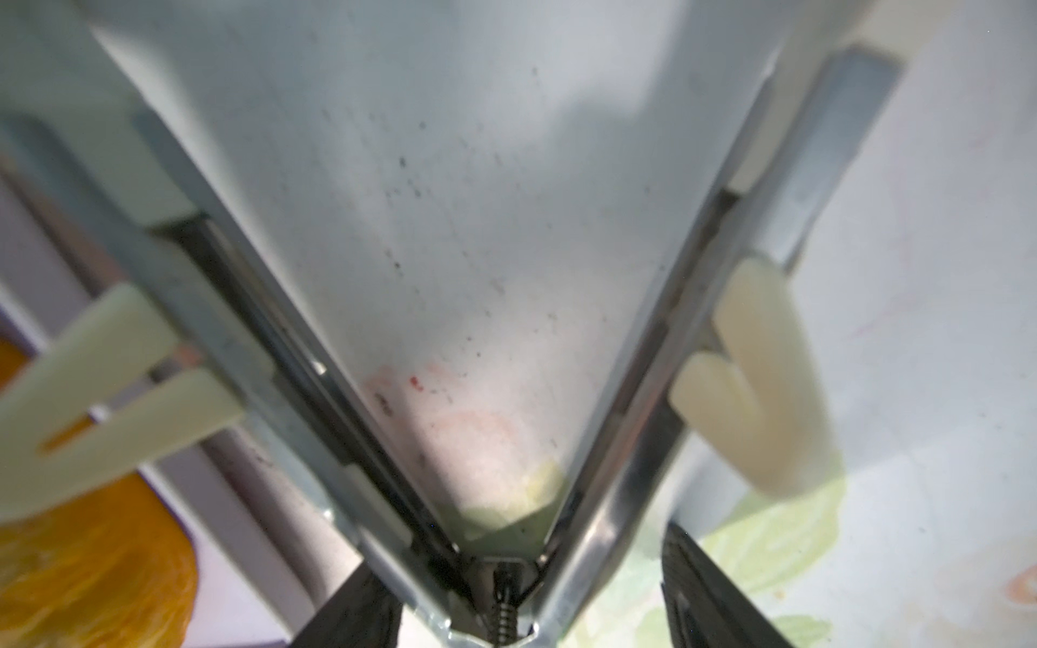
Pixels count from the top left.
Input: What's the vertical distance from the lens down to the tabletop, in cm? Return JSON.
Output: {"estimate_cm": 6.5}
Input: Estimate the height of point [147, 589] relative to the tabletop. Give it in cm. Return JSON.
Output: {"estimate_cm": 1.5}
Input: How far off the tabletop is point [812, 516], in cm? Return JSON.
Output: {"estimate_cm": 0.0}
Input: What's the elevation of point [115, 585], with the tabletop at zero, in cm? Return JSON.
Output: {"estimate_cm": 1.9}
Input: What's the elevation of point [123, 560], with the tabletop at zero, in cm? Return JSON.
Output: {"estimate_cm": 1.5}
